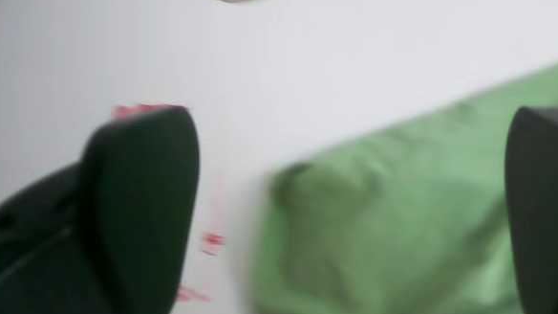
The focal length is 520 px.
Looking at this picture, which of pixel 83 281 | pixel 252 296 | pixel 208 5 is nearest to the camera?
pixel 83 281

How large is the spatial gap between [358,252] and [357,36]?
0.20 meters

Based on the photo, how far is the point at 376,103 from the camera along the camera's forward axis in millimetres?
394

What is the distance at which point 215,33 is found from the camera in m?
0.46

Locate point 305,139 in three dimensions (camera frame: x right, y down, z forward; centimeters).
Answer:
(2.1, -1.3, 38.5)

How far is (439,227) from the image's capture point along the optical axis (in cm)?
30.6

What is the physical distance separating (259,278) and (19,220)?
10.30 inches

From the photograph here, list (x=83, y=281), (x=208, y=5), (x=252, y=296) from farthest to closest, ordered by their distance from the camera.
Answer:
(x=208, y=5), (x=252, y=296), (x=83, y=281)

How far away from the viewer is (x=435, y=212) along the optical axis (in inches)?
12.21

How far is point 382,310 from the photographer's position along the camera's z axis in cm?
29.5

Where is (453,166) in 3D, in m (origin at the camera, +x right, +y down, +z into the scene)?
(0.113, 0.006, 0.322)

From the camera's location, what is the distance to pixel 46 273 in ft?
0.25

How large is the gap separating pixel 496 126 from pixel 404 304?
143 millimetres

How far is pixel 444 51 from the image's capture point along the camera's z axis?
41.5 centimetres

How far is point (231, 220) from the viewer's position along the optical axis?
1.171ft

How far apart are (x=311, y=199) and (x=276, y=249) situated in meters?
0.04

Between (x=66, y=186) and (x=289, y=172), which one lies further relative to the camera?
(x=289, y=172)

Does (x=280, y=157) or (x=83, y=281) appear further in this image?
(x=280, y=157)

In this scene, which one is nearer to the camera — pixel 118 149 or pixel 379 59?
pixel 118 149

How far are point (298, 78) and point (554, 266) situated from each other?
35.1 cm

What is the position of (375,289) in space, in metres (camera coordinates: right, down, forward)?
(0.058, 0.079, 0.301)

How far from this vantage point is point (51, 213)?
8.0 cm

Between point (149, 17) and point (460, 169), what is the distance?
1.001ft
